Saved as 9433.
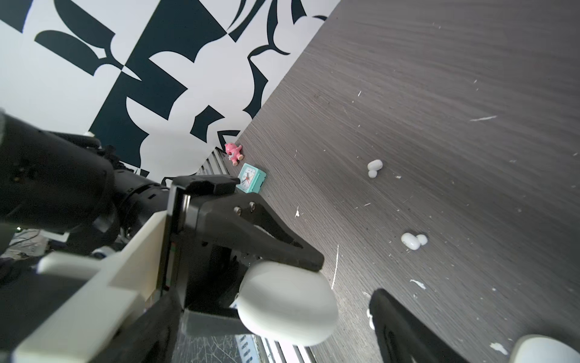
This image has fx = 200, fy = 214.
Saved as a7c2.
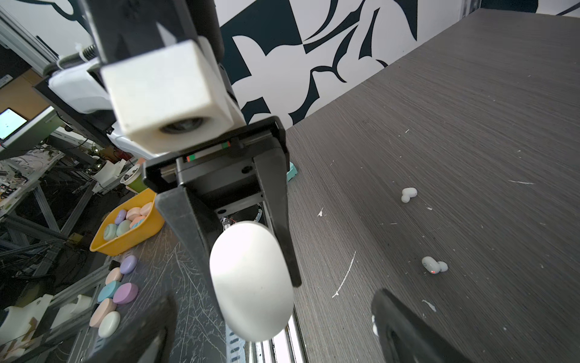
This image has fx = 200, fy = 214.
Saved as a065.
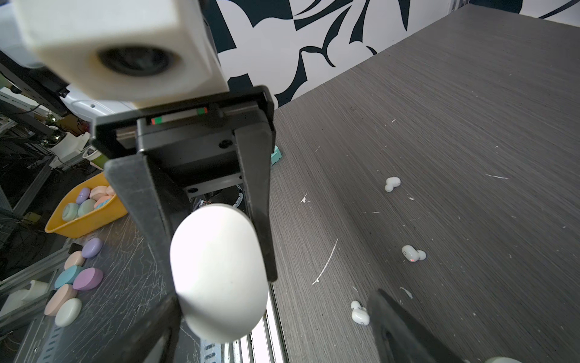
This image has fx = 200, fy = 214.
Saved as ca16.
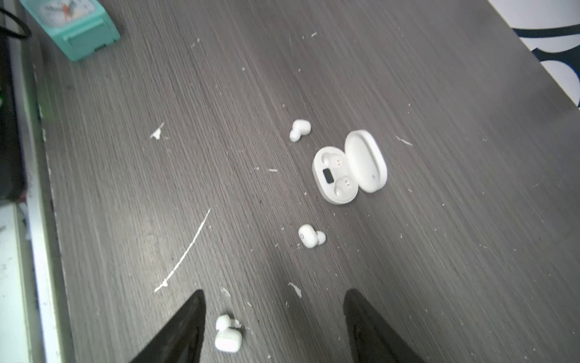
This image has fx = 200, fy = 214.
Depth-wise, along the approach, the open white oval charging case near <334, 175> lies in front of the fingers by 130 millimetres.
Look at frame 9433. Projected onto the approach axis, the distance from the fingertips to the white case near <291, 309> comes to 6 millimetres.
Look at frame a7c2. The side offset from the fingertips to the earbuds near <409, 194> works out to 225 millimetres right.
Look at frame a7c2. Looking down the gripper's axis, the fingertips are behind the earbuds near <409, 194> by 232 millimetres.
